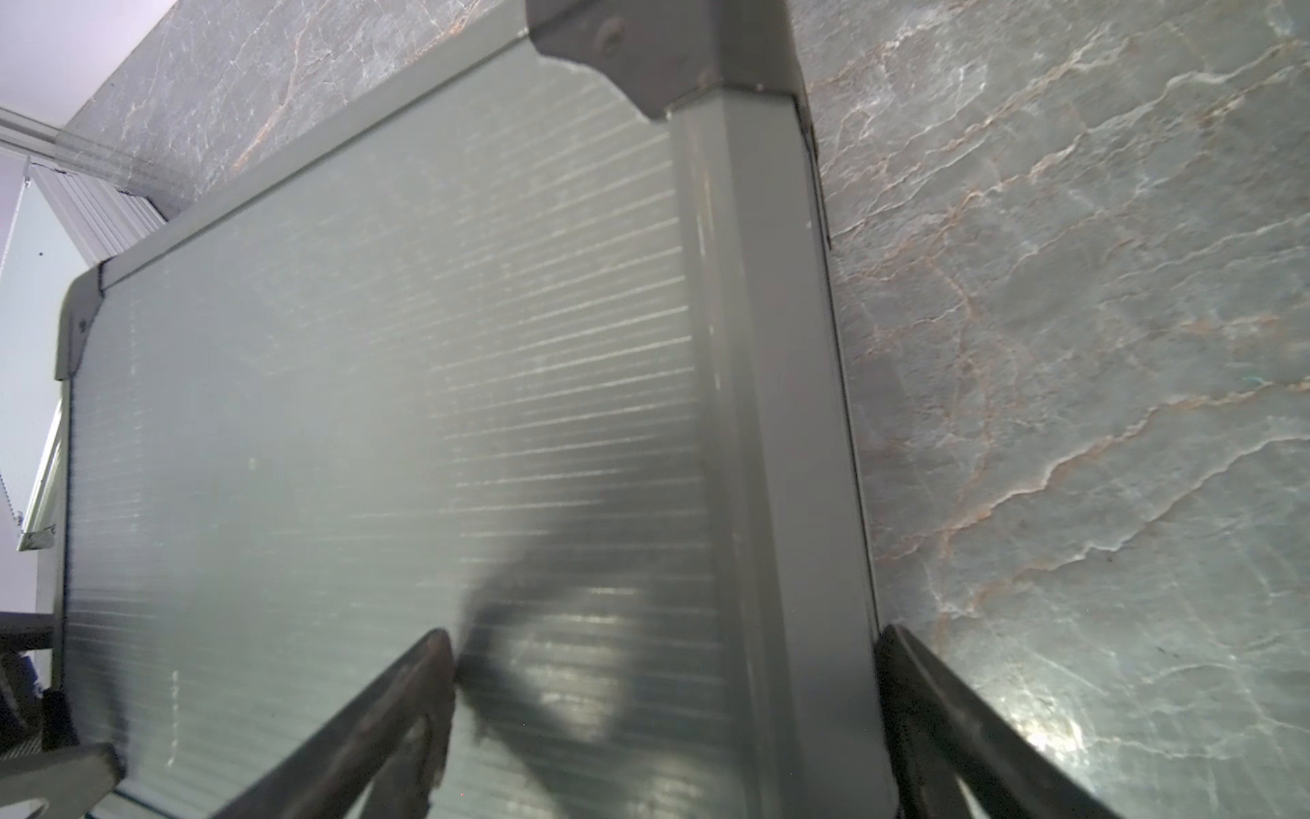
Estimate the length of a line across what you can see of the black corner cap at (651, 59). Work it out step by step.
Physical span: about 4.2 cm
Opposite edges: (564, 59), (795, 59)
Span in pixels = 795 - 564 = 231 px
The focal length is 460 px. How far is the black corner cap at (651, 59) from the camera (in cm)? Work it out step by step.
Distance = focal length * physical span / span in pixels = 460 * 4.2 / 231 = 8.4 cm
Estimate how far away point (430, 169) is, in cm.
10.3
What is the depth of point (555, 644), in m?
0.085
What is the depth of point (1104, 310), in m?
0.135
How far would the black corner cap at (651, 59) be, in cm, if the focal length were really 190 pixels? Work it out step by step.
Distance = focal length * physical span / span in pixels = 190 * 4.2 / 231 = 3.5 cm
